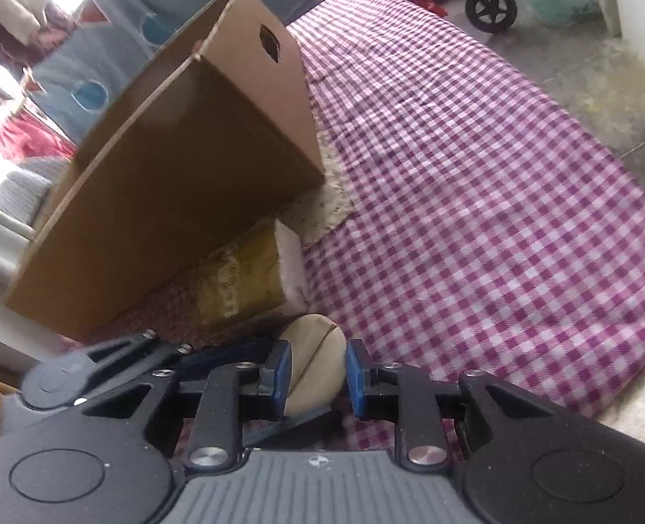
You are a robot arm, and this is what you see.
Can you tell me which is farther away, the spot at pixel column 323, row 168 or the spot at pixel column 68, row 366?
=> The spot at pixel column 323, row 168
For this image, determine the depth of the spot at pixel column 174, row 2. Round it.
=> Roughly 134cm
camera to the spot at pixel column 433, row 96 distance pls
Round it.
=> Roughly 23cm
Which is farther out, the spot at pixel column 561, row 156 or the spot at pixel column 130, row 14?
=> The spot at pixel column 130, row 14
How far is the spot at pixel column 423, row 254 from me, looking through this camera? Round it.
=> Roughly 18cm
